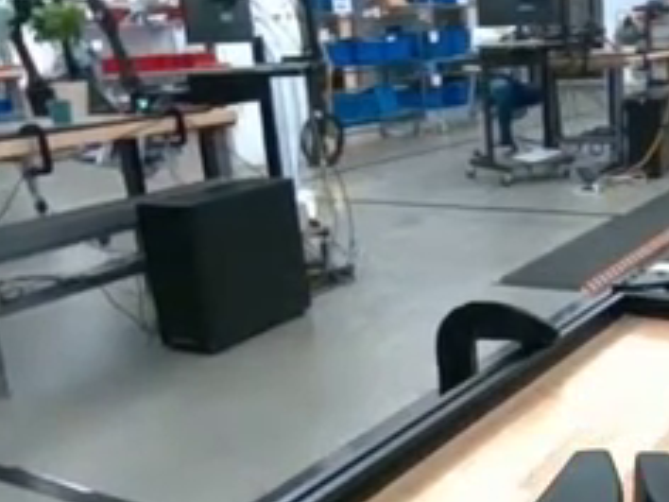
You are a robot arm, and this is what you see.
Of the spot at pixel (625,338) and the spot at pixel (384,1), the one nearer the lens is the spot at pixel (625,338).
Ranking the spot at pixel (426,313) and the spot at pixel (642,330) by depth, the farther comes out as the spot at pixel (426,313).
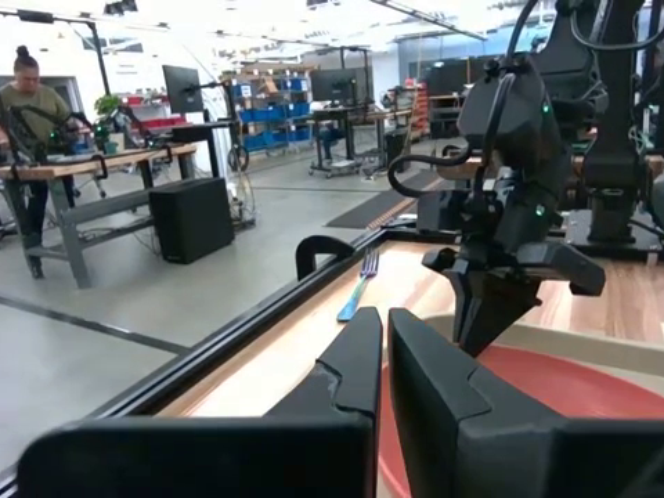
Of the spot at pixel (97,136) and the spot at pixel (472,210), the one nearer the lens is the spot at pixel (472,210).
Ranking the spot at pixel (119,83) and the spot at pixel (589,320) by depth, the farther comes out as the spot at pixel (119,83).
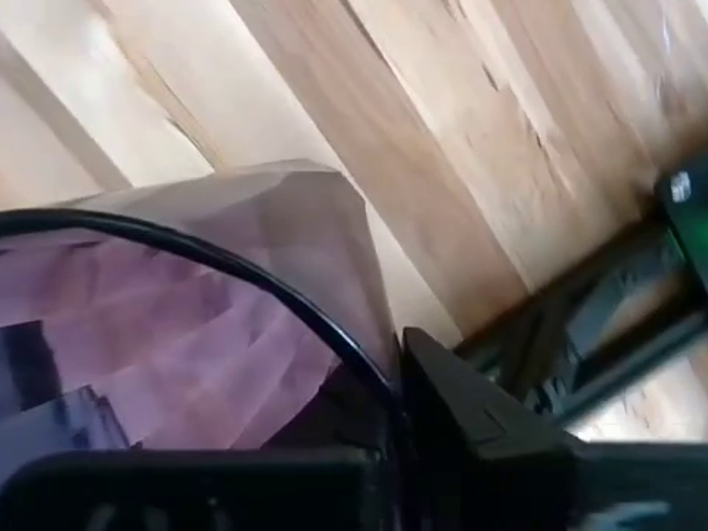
Of the spot at pixel (652,134) and the spot at pixel (344,434), the one nearer the lens is the spot at pixel (344,434).
Ranking the spot at pixel (558,266) and the spot at pixel (316,30) by depth, the farther comes out as the spot at pixel (558,266).
